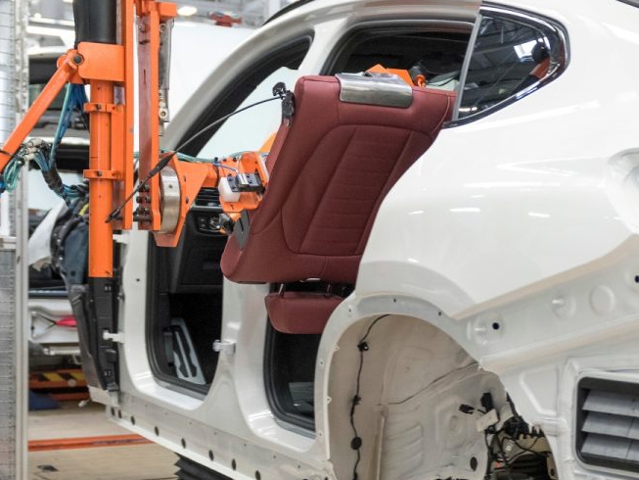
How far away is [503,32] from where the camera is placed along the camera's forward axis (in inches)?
94.8

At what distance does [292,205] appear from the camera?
2.86 metres

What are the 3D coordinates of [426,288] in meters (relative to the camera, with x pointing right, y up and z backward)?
(0.20, -0.09, -2.21)

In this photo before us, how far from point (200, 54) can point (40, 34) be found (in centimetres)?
1234

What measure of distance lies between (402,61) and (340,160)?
95 cm

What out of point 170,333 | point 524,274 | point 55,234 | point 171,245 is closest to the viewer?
point 524,274

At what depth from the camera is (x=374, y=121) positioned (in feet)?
8.81

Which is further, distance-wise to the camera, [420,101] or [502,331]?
[420,101]

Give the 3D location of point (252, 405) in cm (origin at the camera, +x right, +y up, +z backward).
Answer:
(-17, -44, -323)

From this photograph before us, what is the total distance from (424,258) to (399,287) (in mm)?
115

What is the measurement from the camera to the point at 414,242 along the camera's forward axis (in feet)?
7.34

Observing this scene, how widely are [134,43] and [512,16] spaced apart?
1.38 meters

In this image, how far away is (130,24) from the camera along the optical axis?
11.3 feet

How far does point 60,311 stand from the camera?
6.86 metres

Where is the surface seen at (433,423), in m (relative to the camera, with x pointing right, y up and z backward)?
(0.26, -0.41, -2.69)

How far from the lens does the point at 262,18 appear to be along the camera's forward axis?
19256 mm

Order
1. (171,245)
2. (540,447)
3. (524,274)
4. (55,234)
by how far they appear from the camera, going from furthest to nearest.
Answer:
(55,234) > (171,245) > (540,447) > (524,274)

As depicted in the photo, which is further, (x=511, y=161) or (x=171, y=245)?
(x=171, y=245)

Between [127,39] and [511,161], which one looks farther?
[127,39]

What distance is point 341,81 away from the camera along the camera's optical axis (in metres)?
2.64

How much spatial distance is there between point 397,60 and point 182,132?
0.85m

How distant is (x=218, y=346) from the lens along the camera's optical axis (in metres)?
3.37

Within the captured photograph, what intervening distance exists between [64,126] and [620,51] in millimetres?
1877
